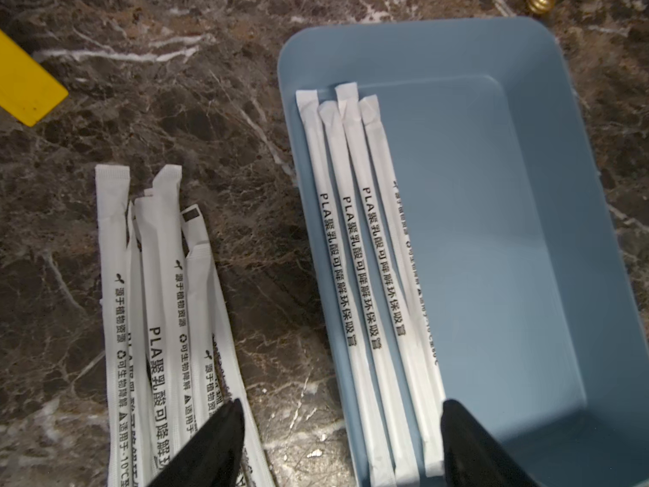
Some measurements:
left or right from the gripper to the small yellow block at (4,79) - Left.
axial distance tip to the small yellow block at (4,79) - 11 centimeters.
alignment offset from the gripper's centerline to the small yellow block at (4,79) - 18 centimeters to the left, then 9 centimeters up.
